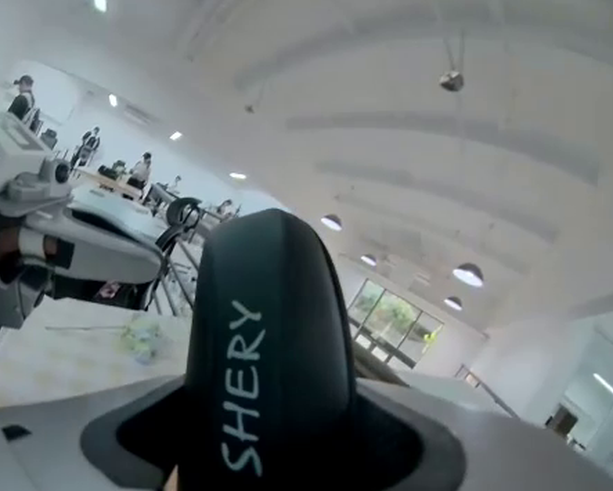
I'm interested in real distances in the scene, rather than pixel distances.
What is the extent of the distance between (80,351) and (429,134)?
14.204 ft

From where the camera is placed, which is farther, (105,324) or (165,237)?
(165,237)

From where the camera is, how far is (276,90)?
3786mm

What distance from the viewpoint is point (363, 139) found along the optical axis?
13.450 feet

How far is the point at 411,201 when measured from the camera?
16.587ft

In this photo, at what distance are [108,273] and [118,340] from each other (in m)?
0.493

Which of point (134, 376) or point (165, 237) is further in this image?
point (165, 237)

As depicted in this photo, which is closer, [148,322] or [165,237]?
[148,322]

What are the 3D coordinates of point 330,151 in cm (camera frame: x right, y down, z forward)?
(61.6, -231.7, 505.8)

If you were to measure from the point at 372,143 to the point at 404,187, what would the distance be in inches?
53.04

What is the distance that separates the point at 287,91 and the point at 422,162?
289.9 cm

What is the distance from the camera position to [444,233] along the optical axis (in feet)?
17.118

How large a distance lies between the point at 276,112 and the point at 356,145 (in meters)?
1.966

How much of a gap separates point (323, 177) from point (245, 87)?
3.281 metres

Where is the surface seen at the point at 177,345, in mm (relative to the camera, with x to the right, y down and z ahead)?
(-392, 304, 514)

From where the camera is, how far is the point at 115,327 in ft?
1.294

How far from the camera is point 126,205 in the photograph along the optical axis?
5.285 feet

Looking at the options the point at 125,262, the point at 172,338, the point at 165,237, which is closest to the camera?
the point at 125,262

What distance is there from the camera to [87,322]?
336mm

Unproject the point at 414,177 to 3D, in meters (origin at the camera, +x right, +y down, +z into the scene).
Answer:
(2.305, -1.461, 4.288)

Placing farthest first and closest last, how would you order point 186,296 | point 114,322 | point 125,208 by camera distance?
point 125,208, point 186,296, point 114,322

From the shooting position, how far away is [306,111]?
4092 millimetres

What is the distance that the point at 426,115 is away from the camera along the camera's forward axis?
2829 millimetres
